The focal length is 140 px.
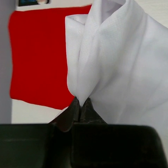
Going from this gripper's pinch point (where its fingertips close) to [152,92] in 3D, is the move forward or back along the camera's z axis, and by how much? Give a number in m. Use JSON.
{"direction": "forward", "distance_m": 0.081}

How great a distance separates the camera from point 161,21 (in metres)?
0.246

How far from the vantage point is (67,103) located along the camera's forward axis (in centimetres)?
30.9

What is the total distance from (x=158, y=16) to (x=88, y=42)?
7.75 inches

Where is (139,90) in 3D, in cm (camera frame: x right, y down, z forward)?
(9.2, 1.1, 22.5)

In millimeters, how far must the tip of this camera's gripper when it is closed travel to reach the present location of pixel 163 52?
161

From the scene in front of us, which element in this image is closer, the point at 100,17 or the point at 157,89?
the point at 100,17

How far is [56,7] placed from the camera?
0.314m

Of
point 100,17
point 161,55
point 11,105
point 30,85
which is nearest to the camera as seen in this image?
point 100,17

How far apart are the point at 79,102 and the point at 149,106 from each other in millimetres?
166

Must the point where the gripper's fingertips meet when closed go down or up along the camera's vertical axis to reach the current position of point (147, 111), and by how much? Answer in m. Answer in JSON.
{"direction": "down", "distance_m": 0.031}

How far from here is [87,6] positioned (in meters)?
0.288

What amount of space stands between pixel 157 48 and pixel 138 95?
8.1cm

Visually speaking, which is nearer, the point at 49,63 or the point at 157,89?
the point at 157,89

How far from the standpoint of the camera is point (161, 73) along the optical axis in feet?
0.735

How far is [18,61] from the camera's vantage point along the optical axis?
369 mm

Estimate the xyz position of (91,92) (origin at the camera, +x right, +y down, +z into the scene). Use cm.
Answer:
(0.7, 0.8, 13.2)

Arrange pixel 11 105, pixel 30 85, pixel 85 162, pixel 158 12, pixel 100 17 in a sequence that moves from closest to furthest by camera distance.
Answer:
1. pixel 85 162
2. pixel 100 17
3. pixel 158 12
4. pixel 30 85
5. pixel 11 105

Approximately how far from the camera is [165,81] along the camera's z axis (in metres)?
0.226

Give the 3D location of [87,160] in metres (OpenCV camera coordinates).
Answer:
(0.001, 0.017, 0.029)

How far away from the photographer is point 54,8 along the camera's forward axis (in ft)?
1.032

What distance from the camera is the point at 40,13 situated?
328 mm

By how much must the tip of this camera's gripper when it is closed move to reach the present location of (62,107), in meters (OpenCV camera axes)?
(-0.048, 0.036, 0.168)

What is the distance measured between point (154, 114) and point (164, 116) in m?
0.021

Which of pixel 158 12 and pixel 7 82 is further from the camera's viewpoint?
pixel 7 82

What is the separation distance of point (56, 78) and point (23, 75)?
10.3cm

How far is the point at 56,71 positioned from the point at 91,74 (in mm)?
208
